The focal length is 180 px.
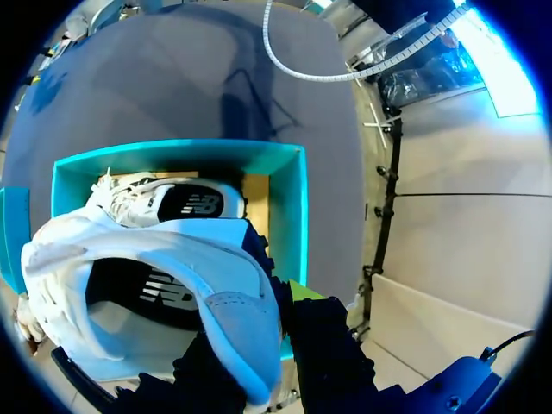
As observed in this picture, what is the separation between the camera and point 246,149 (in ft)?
0.648

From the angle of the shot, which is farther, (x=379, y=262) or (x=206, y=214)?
(x=379, y=262)

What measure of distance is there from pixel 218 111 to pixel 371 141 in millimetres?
1522

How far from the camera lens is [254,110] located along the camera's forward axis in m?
0.325

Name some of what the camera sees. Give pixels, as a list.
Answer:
- shoe [173,285]

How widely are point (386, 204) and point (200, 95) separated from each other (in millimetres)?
1587

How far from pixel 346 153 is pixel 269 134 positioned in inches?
7.27

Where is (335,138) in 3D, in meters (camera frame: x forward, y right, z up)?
(0.378, 0.138, 0.166)

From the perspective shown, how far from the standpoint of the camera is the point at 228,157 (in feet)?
0.732

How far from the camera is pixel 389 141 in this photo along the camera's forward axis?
1.455m

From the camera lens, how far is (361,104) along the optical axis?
1.365 metres

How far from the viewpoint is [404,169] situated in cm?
126.9

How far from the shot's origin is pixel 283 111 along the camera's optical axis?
34.1cm

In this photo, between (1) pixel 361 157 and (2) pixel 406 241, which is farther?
(2) pixel 406 241

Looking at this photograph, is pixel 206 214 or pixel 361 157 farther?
pixel 361 157

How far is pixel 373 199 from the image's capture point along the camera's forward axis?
4.580 feet

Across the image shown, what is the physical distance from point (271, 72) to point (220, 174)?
0.272 metres

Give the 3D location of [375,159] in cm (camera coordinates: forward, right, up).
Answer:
(140.2, 89.8, 45.6)
